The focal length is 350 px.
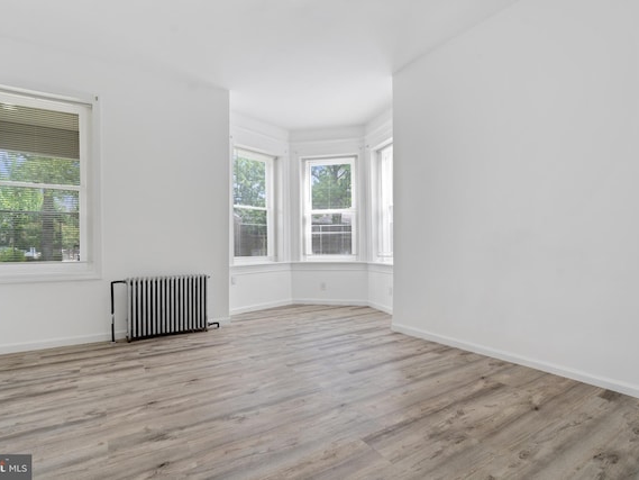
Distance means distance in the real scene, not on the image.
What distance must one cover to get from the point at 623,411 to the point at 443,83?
2969mm

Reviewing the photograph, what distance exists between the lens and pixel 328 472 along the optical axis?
4.91 ft

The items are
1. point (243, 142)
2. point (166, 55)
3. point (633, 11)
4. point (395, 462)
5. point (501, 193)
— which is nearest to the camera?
point (395, 462)

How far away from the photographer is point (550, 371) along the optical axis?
2.66 metres

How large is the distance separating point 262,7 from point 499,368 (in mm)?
3458

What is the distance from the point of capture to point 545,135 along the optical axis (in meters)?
2.70

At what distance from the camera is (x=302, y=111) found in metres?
5.08

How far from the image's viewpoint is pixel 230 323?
441cm

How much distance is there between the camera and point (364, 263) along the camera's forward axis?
5623mm

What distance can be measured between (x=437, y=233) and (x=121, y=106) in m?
3.57

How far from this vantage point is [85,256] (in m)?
3.62

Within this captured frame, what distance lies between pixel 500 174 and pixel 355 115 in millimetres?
2796

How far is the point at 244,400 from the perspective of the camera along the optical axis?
7.25 feet

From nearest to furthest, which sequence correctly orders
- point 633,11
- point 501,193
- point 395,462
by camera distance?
point 395,462
point 633,11
point 501,193

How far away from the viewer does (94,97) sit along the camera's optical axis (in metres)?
3.58

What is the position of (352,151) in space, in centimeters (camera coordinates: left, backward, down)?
(-53, -571, -144)

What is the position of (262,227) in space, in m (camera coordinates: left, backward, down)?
(0.92, -5.59, -0.20)

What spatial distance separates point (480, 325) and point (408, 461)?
75.1 inches

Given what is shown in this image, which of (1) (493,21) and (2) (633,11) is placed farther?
(1) (493,21)

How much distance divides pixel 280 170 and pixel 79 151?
2.83 m

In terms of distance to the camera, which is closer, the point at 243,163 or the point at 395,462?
the point at 395,462

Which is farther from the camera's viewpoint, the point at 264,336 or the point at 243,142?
the point at 243,142

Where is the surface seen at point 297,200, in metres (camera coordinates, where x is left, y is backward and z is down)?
(0.38, -5.83, -0.65)
